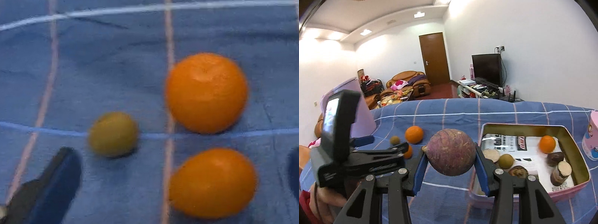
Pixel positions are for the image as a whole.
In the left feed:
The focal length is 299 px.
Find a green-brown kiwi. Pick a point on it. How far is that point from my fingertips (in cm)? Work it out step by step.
Where the fingertips would meet: at (182, 149), depth ≈ 13.1 cm
Green-brown kiwi: at (113, 134), depth ≈ 15.5 cm
Ahead = object depth − fingertip depth = 15.5 − 13.1 = 2.4 cm
Right of the fingertips ≈ -3.7 cm
Down from the fingertips ≈ -0.1 cm
Straight-line distance = √(ahead² + right² + down²) = √(2.4² + (-3.7)² + (-0.1)²) = 4.4 cm
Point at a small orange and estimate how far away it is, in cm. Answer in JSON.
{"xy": [213, 182], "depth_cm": 12.4}
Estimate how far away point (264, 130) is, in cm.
17.1
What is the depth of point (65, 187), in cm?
8.8
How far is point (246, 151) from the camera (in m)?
0.16
